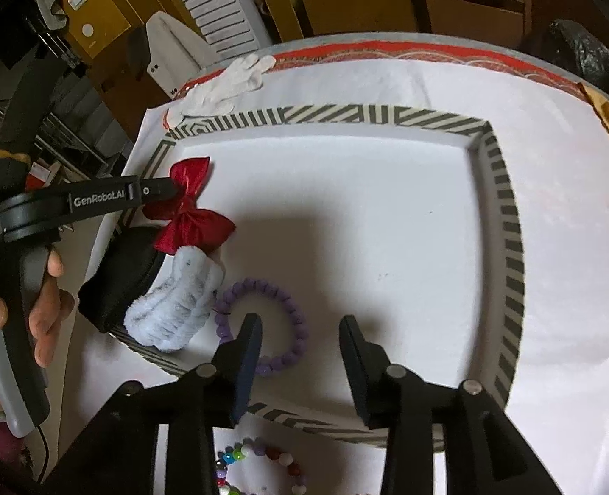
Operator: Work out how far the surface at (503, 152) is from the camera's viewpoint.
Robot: About 0.179 m.
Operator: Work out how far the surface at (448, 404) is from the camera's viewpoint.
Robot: About 0.063 m.
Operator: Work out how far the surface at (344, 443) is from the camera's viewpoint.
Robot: About 0.129 m.
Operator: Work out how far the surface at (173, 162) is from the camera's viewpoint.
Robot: About 0.270 m.
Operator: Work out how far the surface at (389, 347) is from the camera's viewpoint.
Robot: About 0.147 m.
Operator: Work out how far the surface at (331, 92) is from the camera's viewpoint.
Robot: About 0.262 m.
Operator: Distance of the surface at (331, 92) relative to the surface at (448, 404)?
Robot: It comes to 0.304 m.
